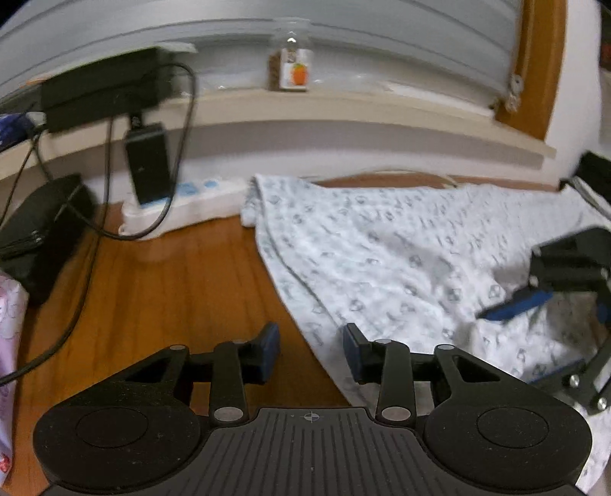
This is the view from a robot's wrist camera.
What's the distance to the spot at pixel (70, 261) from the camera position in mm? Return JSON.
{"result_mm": 192}
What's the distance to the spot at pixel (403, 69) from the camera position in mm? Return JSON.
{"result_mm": 367}
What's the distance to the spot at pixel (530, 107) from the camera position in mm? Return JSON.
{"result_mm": 407}
